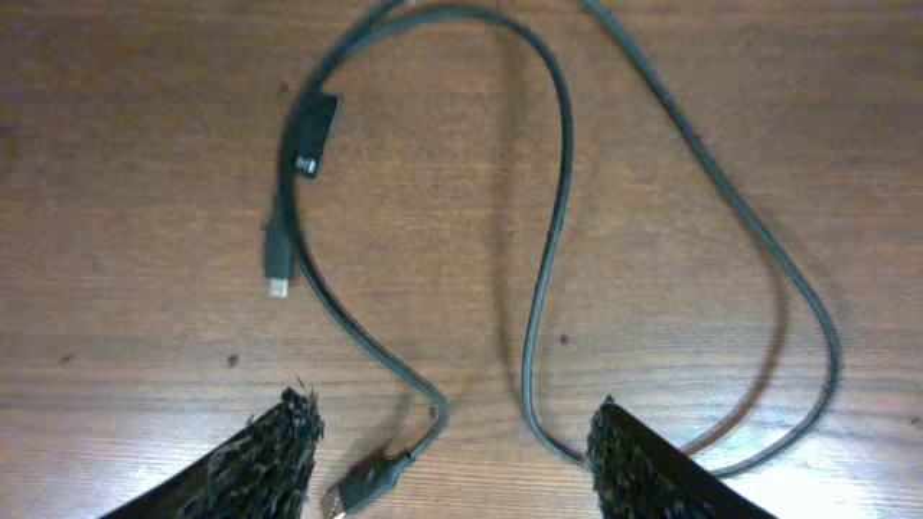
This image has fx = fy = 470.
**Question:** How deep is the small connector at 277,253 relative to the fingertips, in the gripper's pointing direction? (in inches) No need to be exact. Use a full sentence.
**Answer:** The forward offset of the small connector at 277,253 from the gripper's fingertips along the gripper's pointing direction is 4 in.

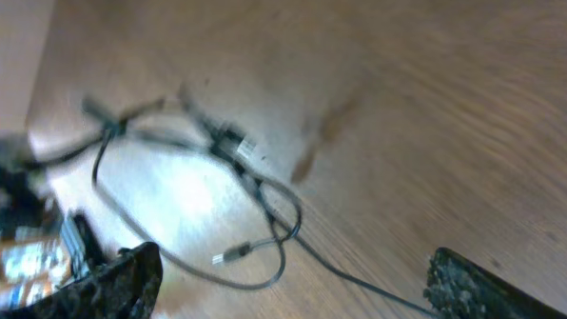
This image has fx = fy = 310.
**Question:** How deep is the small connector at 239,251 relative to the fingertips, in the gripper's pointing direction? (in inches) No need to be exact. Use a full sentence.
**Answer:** The forward offset of the small connector at 239,251 from the gripper's fingertips along the gripper's pointing direction is 8 in.

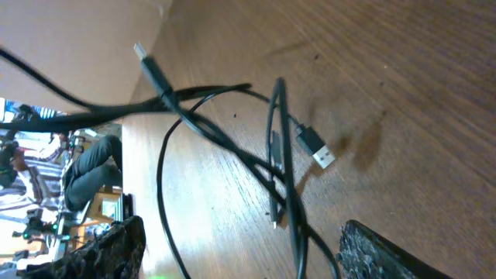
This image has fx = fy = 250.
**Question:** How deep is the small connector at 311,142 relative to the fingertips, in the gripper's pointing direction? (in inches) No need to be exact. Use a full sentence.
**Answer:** The forward offset of the small connector at 311,142 from the gripper's fingertips along the gripper's pointing direction is 4 in.

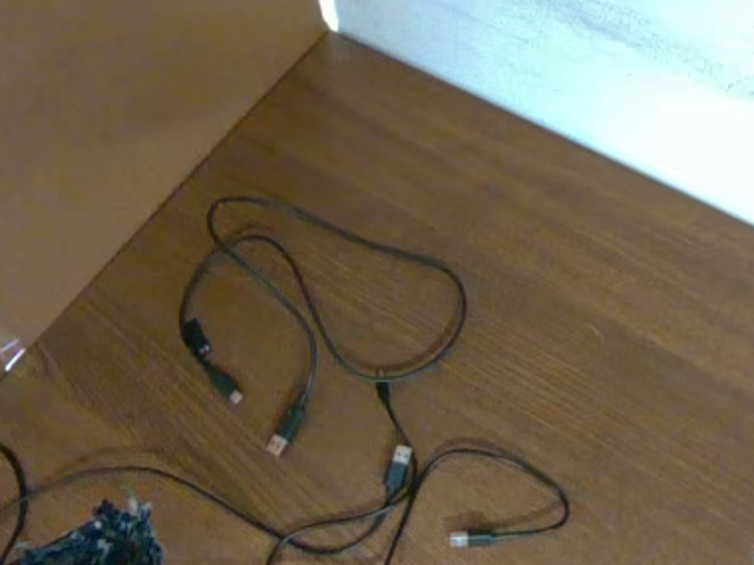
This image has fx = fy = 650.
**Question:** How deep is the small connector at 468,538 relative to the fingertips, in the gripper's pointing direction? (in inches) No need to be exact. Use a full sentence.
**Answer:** The forward offset of the small connector at 468,538 from the gripper's fingertips along the gripper's pointing direction is 11 in.

